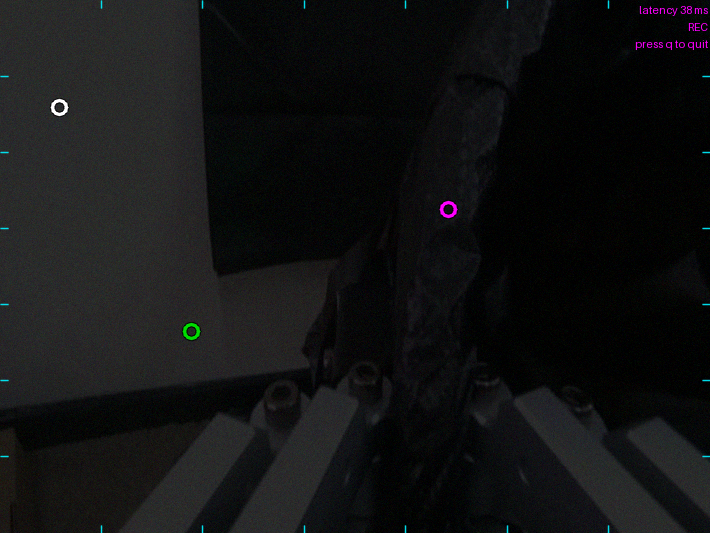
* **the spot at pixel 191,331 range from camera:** 47 centimetres.
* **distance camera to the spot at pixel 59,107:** 33 centimetres.
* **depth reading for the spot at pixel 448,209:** 9 centimetres.
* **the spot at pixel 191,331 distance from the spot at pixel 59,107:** 21 centimetres.
